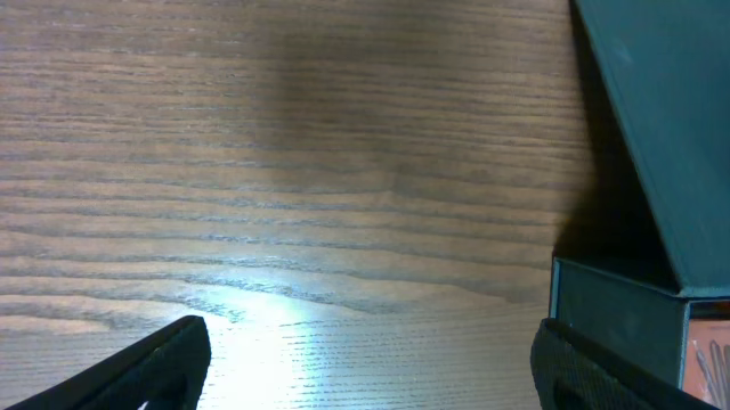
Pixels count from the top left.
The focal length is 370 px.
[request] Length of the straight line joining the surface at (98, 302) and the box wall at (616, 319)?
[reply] Taking depth into account, the surface at (98, 302) and the box wall at (616, 319) are 26.2 cm apart.
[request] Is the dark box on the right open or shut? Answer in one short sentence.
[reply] The dark box is open.
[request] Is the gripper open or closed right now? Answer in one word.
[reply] Open
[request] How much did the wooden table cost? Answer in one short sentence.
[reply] I can't tell the table's price from the photo.
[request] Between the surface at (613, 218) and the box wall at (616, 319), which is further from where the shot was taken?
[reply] Seen from the camera, of the box wall at (616, 319) and the surface at (613, 218) the further one is the surface at (613, 218).
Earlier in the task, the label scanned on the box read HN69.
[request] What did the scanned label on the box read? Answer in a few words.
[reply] It read HN69.
